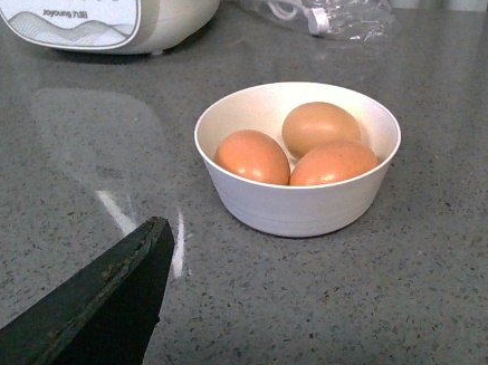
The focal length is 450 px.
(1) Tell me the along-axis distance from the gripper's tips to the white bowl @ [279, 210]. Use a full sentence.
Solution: The remaining forward travel before the fingers are even with the white bowl @ [279, 210] is 99 mm.
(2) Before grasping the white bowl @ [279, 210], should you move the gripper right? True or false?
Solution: False.
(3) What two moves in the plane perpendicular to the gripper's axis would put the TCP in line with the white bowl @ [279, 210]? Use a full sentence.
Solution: The alignment correction needed for the white bowl @ [279, 210] in the gripper frame is 23 mm to the left and 77 mm down.
